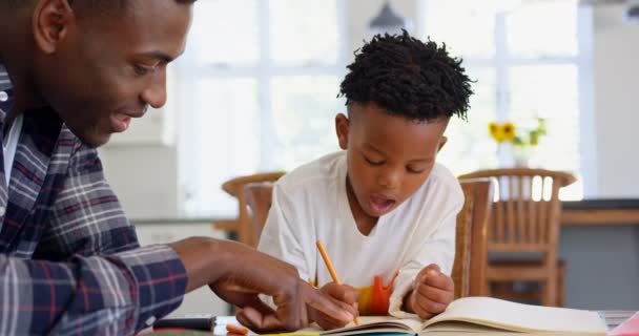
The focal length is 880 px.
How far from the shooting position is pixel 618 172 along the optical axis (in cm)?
582

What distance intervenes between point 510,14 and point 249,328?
5.18 m

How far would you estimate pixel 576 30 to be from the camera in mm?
5934

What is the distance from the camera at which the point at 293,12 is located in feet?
20.1

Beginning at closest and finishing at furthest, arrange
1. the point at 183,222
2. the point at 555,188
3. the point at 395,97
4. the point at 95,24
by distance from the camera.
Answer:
the point at 95,24, the point at 395,97, the point at 555,188, the point at 183,222

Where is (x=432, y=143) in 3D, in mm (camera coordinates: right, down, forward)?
(185, -40, 1438)

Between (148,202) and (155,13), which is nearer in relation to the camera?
(155,13)

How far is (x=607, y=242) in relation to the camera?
3.44 metres

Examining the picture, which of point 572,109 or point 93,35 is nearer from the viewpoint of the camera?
point 93,35

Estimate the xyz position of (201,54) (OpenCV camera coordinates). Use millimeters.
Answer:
(-833, -803, 6176)

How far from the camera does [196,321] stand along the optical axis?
3.93 ft

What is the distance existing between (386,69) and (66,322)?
0.89 metres

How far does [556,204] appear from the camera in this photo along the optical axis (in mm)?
3186

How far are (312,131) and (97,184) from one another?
16.2ft

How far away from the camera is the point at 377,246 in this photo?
1539mm

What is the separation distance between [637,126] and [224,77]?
281 cm

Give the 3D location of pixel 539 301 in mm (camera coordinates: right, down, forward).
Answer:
(884, 538, 3520)

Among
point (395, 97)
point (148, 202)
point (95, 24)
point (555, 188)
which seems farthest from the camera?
point (148, 202)

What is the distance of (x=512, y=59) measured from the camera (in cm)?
595

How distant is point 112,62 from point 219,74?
17.5ft

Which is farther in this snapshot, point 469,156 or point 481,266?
point 469,156

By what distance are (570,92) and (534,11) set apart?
610 mm

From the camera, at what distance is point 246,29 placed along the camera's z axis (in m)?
6.13
